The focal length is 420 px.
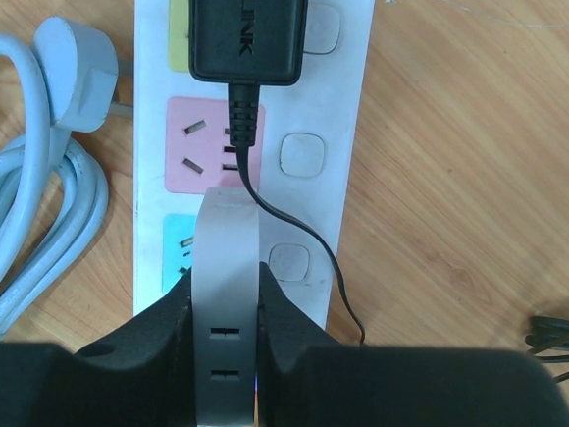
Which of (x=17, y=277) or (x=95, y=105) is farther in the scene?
(x=17, y=277)

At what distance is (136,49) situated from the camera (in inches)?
5.35

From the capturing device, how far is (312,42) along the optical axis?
0.460ft

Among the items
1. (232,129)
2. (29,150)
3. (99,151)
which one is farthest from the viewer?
(99,151)

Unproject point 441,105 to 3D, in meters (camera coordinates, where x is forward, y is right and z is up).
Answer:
(0.181, 0.065, 0.045)

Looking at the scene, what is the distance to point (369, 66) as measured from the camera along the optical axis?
0.569 ft

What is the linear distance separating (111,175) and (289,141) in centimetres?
8.1

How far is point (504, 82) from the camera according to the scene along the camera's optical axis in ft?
0.596

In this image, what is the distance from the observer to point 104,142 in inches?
6.71

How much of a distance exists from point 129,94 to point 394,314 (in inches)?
6.18

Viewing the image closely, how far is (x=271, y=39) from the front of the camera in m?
0.094

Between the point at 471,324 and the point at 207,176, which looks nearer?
the point at 207,176

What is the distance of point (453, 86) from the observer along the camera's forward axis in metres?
0.180

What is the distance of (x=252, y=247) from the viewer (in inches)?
4.09

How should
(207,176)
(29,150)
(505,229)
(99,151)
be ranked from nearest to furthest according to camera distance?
(29,150) < (207,176) < (99,151) < (505,229)

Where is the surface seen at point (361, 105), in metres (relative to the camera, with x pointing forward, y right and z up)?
(0.178, 0.031, 0.045)

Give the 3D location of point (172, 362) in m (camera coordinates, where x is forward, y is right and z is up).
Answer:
(0.067, -0.018, -0.024)

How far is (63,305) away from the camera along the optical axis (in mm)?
190

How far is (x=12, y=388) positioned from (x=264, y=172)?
4.92 inches

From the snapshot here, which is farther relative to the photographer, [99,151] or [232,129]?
[99,151]

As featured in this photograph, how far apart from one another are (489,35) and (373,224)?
0.291ft

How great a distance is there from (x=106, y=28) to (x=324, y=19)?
85mm

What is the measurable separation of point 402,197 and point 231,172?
3.26 inches
